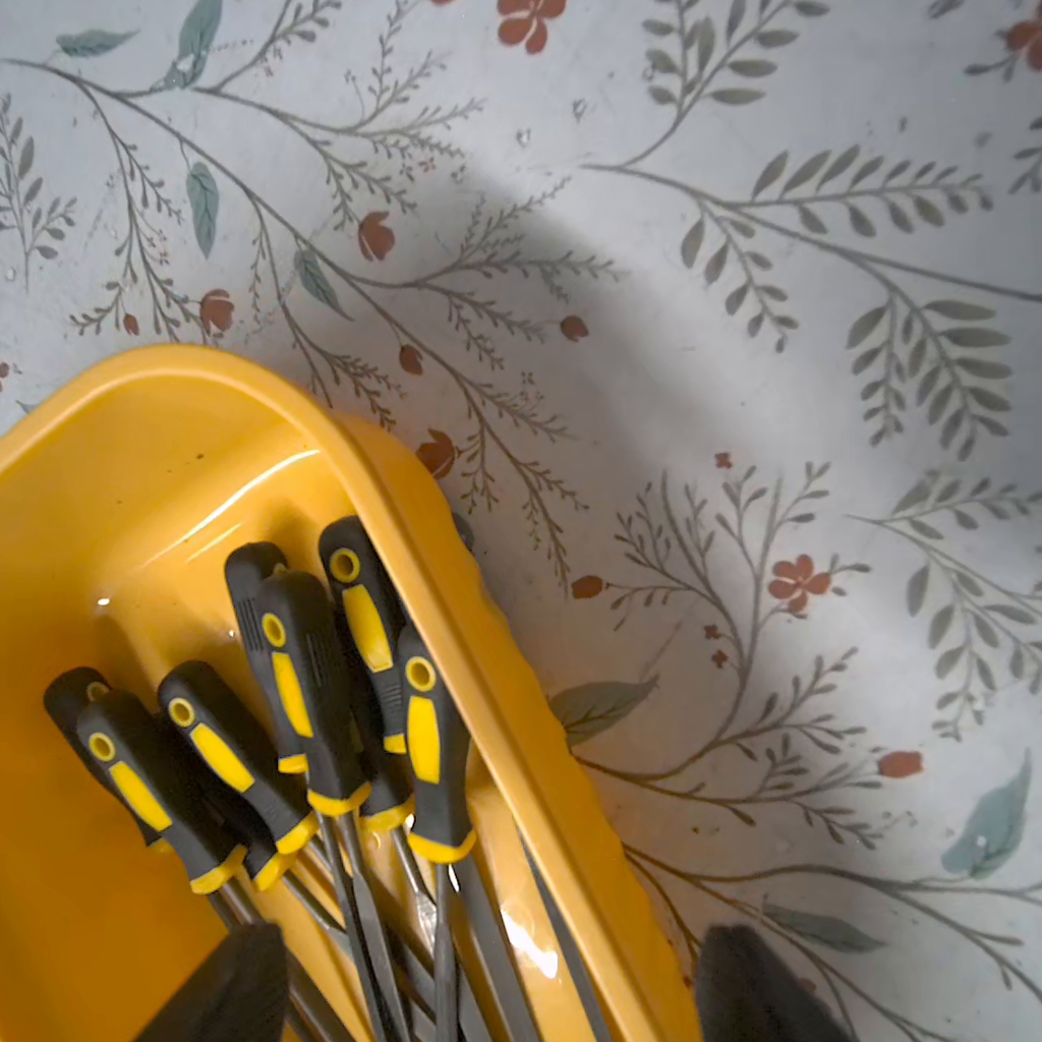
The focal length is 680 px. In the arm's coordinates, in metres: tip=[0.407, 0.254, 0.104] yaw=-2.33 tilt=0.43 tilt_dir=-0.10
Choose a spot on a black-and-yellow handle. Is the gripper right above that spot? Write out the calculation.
Black-and-yellow handle: at (124, 738)
Spot straight below the gripper: (546, 849)
Gap right in the image ≈ -0.130 m
Gap up in the image ≈ -0.007 m, after correcting for the viewing angle (in raw pixels, the point is above the landing spot)
Image right, in the arm's axes = (cos(yaw), sin(yaw)) = (cos(-2.33), sin(-2.33)) = (-0.688, -0.725)
Image up, in the arm's axes = (-sin(yaw), cos(yaw)) = (0.725, -0.688)
Move = gap right × image right + gap up × image up = -0.130 × (-0.688, -0.725) + (-0.007) × (0.725, -0.688) = (0.084, 0.099) m
Goal = tip + move = (0.407, 0.254) + (0.084, 0.099) = (0.491, 0.353) m
Length of the move = √(0.084² + 0.099²) = 0.130 m
Lined up (within 0.02 m)? 0.130 ≥ 0.02, so no
